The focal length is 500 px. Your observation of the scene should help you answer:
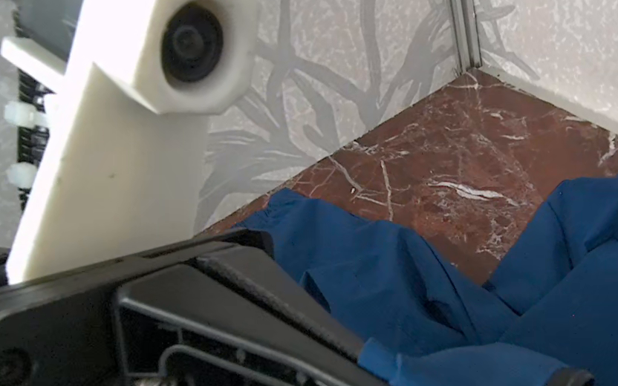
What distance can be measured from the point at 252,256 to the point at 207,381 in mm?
35

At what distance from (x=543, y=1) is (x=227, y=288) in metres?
0.661

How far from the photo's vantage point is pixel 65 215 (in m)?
0.145

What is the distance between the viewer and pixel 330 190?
689mm

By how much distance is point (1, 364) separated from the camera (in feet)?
0.380

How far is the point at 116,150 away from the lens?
0.475ft

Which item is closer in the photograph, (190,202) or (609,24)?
(190,202)

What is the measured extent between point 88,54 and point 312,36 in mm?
644

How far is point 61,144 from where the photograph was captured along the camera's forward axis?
13.6 centimetres

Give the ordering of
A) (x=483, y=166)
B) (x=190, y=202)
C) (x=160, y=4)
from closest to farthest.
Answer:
1. (x=160, y=4)
2. (x=190, y=202)
3. (x=483, y=166)

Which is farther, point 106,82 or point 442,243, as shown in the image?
point 442,243

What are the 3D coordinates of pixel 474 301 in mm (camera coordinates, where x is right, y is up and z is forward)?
(136, -84, 391)

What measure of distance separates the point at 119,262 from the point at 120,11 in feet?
0.207

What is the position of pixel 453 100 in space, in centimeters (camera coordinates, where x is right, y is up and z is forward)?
(22.0, 13.0, 74.5)

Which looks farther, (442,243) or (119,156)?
(442,243)

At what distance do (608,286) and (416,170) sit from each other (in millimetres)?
340

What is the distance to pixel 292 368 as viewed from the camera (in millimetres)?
120

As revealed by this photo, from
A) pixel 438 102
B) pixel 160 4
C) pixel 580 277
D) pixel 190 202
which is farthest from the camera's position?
pixel 438 102

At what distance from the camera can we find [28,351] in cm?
11.9

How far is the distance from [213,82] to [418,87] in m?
0.744

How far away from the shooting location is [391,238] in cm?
52.2

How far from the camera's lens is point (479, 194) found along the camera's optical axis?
0.575 metres

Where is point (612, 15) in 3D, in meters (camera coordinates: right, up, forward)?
(0.359, 0.200, 0.548)
